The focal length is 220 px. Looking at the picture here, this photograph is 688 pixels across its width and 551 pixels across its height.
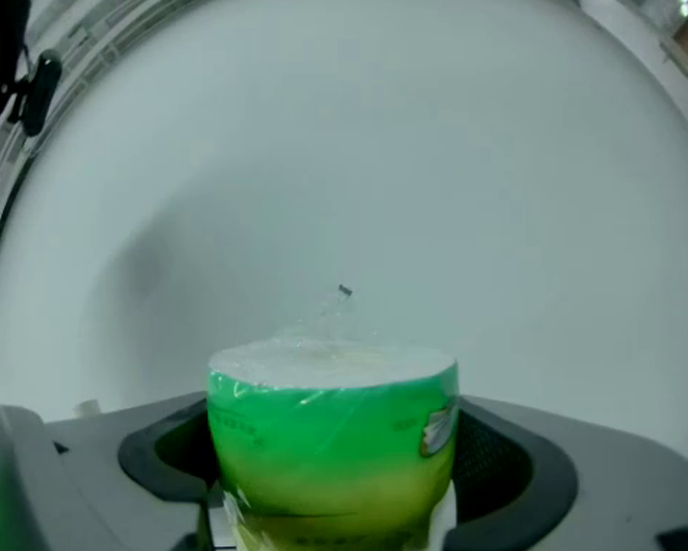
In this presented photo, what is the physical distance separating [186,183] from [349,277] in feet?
0.744

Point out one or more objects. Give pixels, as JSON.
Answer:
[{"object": "new roll", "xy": [331, 465]}]

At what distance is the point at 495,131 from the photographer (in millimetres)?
193

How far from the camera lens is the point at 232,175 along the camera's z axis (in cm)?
21.2

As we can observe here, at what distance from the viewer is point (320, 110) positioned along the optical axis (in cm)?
21.4

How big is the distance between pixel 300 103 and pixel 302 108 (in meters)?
0.011

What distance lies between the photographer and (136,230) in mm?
216

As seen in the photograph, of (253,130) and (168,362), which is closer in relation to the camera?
(168,362)

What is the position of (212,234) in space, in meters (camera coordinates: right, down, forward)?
(-0.136, -0.044, 0.203)

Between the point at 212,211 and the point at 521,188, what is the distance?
0.323 m

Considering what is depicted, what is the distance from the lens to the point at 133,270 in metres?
0.207

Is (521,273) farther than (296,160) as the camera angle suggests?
No

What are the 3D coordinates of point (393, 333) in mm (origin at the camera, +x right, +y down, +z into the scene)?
(41, 49, 176)

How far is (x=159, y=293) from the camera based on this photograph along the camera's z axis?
0.199 meters

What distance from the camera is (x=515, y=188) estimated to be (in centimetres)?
18.3

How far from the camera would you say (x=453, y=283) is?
177 millimetres

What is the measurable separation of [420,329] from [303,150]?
0.207 m
